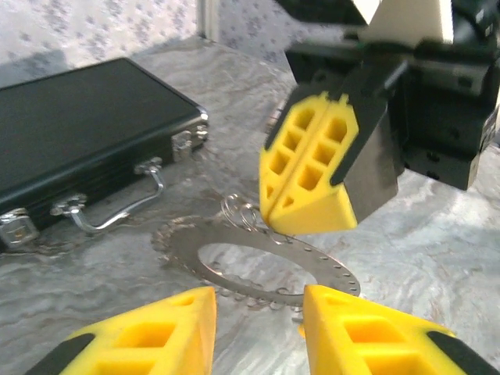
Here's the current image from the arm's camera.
To be in the horizontal centre of the wrist-camera image, the metal handle would need to be nudged to the right.
In this shot, the vertical image direction of the metal handle with respect to the black case at 79,128 is down.
Direction to move the gripper sideways, away from the black case at 79,128: right.
